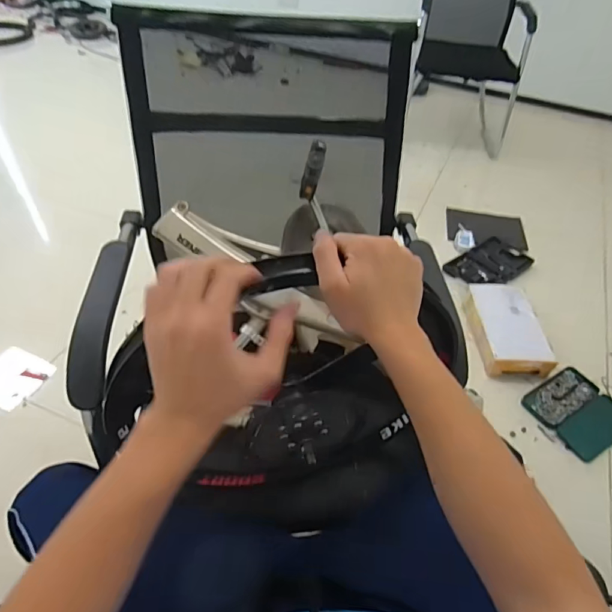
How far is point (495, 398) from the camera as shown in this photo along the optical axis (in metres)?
1.363

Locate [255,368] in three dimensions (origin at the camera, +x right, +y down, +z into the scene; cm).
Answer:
(-3.7, 4.6, 33.1)

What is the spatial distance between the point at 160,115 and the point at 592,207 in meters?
2.083

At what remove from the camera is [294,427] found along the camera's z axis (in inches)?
19.40

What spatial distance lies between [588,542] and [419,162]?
1.851m

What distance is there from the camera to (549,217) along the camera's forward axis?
2135 millimetres

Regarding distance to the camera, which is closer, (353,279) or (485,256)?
(353,279)

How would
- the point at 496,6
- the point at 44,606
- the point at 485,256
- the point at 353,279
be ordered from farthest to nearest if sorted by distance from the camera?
the point at 496,6 > the point at 485,256 > the point at 353,279 > the point at 44,606

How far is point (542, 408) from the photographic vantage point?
1.312 meters

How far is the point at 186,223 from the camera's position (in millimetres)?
777

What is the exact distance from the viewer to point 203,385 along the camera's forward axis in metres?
0.322

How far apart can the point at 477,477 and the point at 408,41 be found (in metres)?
0.643

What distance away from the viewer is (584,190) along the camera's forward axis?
2.217 meters

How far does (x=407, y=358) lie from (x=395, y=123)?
0.525m

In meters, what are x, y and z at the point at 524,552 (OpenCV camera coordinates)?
(0.149, 0.168, 0.291)

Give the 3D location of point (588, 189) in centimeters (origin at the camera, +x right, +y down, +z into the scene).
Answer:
(140.4, -57.4, 221.2)

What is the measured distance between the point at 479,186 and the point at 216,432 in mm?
2476

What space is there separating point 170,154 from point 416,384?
1.968 feet

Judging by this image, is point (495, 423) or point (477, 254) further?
point (477, 254)

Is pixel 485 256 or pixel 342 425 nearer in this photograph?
pixel 342 425

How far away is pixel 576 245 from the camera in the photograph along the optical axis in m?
1.963

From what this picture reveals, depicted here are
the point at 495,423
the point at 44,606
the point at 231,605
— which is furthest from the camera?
the point at 495,423

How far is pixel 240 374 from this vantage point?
1.072 feet
